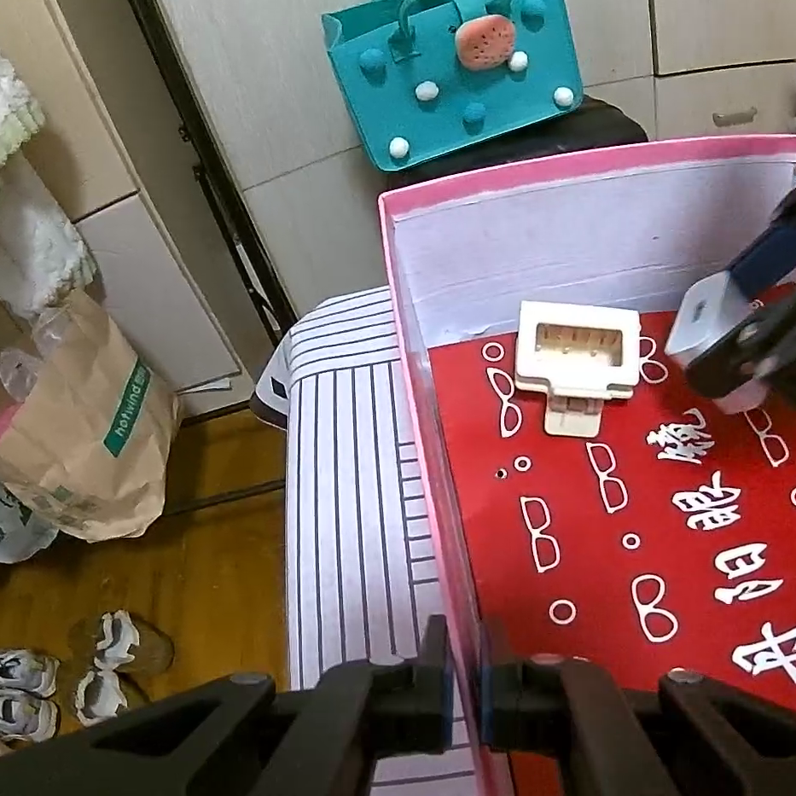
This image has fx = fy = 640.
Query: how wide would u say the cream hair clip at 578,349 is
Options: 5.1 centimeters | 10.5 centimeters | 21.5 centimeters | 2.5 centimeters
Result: 5.1 centimeters
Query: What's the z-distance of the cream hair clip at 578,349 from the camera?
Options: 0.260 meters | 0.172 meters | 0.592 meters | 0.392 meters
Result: 0.260 meters
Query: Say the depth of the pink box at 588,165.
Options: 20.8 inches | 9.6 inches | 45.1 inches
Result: 9.6 inches
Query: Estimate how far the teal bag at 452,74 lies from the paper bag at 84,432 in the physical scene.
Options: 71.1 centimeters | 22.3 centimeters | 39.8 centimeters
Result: 71.1 centimeters
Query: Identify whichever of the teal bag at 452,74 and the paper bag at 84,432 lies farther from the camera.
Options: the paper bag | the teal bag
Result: the paper bag
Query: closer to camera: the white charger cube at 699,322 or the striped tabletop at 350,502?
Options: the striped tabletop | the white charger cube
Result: the white charger cube
